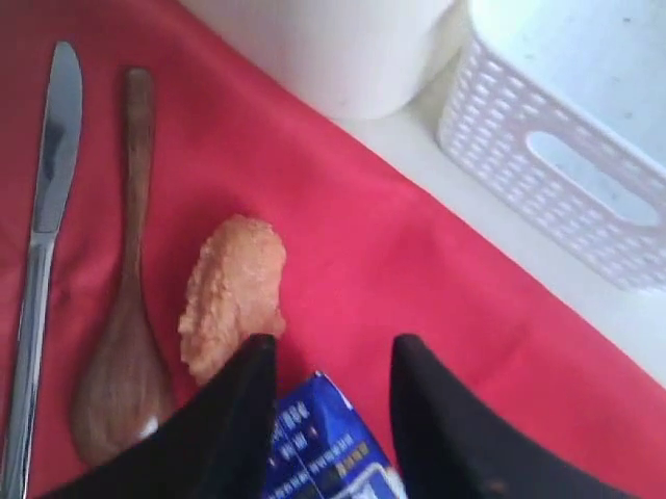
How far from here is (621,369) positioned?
0.217m

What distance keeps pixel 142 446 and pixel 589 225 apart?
7.85 inches

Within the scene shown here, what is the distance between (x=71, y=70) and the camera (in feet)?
0.834

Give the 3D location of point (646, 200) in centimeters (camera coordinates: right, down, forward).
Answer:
(10.8, -1.0, 17.6)

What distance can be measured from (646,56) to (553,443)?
0.209 metres

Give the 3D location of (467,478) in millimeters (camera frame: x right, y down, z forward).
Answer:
(17, 32, 65)

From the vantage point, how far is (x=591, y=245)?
22.8 centimetres

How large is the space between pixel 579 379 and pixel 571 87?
0.149 meters

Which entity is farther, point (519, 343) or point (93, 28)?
point (93, 28)

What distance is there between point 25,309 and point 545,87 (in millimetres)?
220

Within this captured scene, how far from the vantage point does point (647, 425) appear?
0.214 meters

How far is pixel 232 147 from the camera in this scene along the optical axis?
24.4 cm

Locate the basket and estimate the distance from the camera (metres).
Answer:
(520, 115), 0.192 metres

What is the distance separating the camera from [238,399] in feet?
0.281

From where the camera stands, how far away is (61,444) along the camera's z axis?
20.5 centimetres

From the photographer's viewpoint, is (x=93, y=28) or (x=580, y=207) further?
(x=93, y=28)

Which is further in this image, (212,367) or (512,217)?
(512,217)

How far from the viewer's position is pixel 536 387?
0.217 meters
